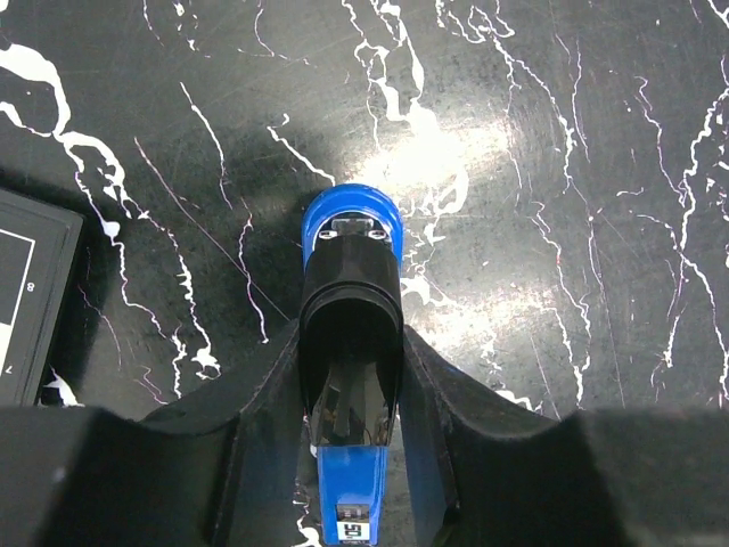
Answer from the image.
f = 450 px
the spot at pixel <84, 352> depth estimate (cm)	20
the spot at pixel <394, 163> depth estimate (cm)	20
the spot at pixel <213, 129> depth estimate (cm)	19
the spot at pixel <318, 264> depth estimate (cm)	14
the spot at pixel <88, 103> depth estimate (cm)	18
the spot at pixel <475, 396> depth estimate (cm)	8
